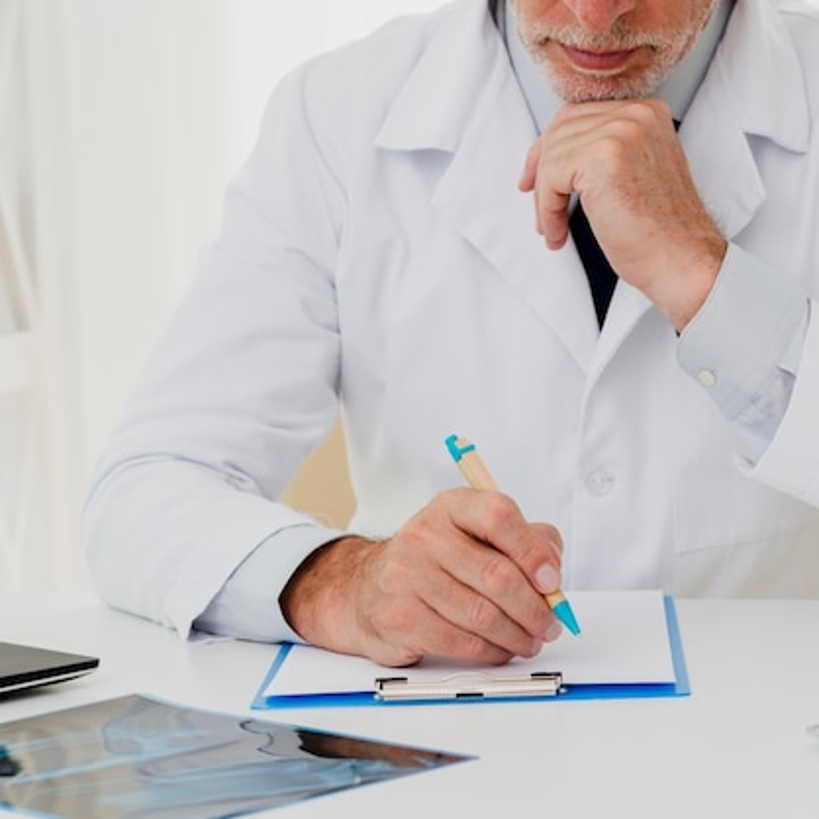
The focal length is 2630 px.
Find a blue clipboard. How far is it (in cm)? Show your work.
Position in the image: (498, 690)
Opposite edges: (251, 702), (686, 671)
Size in the image = √((686 - 251)² + (702 - 671)²) = 436 px
Real size ≈ 25.4 cm
Depth = focal length · real size / size in the image = 2630 · 25.4 / 436 = 153.2 cm
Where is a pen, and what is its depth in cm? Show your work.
Position in the image: (488, 484)
Opposite edges: (451, 435), (578, 633)
Size in the image = √((578 - 451)² + (633 - 435)²) = 235 px
Real size ≈ 14.8 cm
Depth = focal length · real size / size in the image = 2630 · 14.8 / 235 = 165.6 cm
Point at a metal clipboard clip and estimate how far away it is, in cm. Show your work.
Position in the image: (469, 686)
Opposite edges: (375, 688), (561, 684)
Size in the image = √((561 - 375)² + (688 - 684)²) = 186 px
Real size ≈ 10.9 cm
Depth = focal length · real size / size in the image = 2630 · 10.9 / 186 = 154.1 cm
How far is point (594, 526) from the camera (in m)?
1.951
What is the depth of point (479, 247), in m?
1.997
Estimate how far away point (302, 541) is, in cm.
175.4
